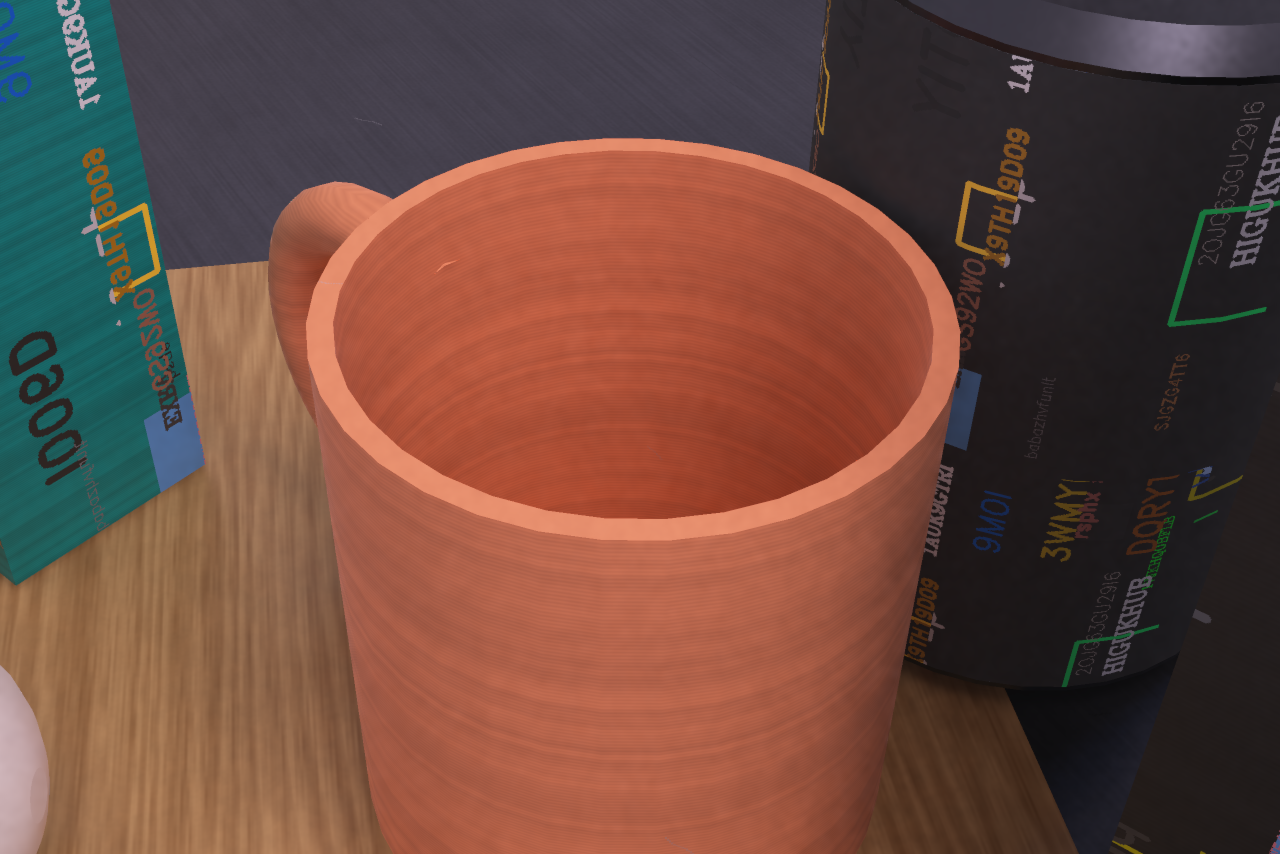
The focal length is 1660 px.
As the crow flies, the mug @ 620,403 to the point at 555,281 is 2.5 centimetres.
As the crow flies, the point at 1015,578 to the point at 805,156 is 15.6 centimetres.
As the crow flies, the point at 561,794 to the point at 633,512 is 7.4 centimetres.
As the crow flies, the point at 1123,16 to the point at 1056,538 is 7.5 centimetres.
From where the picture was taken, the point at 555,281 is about 22.6 centimetres away.
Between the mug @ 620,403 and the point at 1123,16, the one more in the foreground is the point at 1123,16.
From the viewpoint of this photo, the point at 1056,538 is 22.4 centimetres away.
